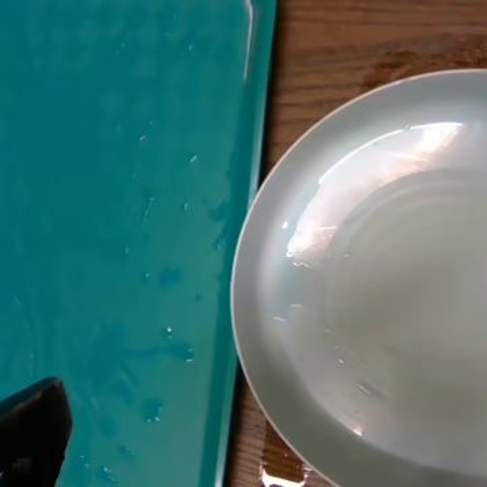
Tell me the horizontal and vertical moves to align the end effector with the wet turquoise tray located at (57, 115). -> 12.3 centimetres left and 3.4 centimetres up
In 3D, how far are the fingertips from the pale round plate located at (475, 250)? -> approximately 13.2 centimetres
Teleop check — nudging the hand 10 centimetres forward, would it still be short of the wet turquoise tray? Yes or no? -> yes
